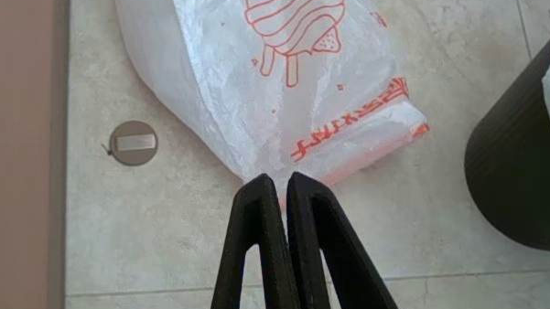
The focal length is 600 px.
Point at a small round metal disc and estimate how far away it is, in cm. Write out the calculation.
Position in the image: (133, 138)
Edges: (110, 143), (156, 143)
Apparent size = 156 − 110 = 46 px
Real size ≈ 5.7 cm
Depth = focal length × real size / apparent size = 600 × 5.7 / 46 = 74.3 cm
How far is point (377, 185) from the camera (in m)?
0.73
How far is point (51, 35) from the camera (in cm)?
68.9
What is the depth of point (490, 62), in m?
0.80
